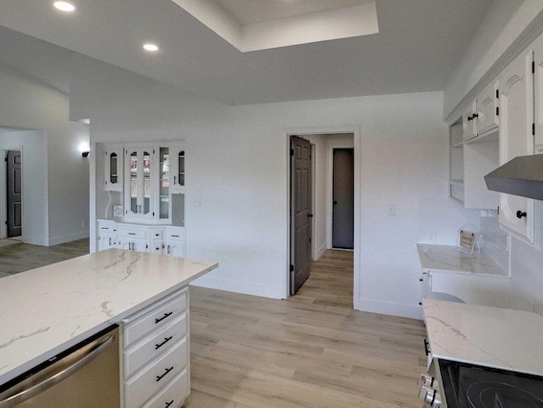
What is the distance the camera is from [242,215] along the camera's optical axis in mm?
4253

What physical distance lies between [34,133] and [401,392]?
8017 millimetres

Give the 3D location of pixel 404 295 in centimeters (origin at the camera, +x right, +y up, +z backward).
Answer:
(146, -100, -363)

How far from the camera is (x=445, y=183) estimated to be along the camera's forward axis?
3431mm

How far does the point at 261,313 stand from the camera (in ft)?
12.0

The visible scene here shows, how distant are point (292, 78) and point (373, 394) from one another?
2.60 metres

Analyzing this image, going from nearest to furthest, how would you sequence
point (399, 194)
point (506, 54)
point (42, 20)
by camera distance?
point (506, 54) → point (42, 20) → point (399, 194)

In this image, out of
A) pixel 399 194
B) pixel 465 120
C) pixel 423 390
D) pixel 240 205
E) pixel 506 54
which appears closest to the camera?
pixel 423 390

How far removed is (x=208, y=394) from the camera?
7.51 feet

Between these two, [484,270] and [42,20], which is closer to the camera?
[42,20]

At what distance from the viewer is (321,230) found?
6554 millimetres

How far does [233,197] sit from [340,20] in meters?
2.56

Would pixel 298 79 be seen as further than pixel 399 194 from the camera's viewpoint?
No

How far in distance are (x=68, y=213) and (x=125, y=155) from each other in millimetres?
3405

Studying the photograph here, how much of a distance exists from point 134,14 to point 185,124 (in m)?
2.72

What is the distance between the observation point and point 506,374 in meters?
1.13

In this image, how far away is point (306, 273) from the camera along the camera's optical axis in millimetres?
4900

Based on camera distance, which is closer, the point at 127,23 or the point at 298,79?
the point at 127,23

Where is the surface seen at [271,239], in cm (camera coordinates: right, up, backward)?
(1, -45, -412)

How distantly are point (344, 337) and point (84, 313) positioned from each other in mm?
2401

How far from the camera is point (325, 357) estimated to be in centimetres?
277

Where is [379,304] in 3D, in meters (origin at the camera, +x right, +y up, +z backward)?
(1.21, -1.12, -3.72)

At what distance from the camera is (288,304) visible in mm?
3946
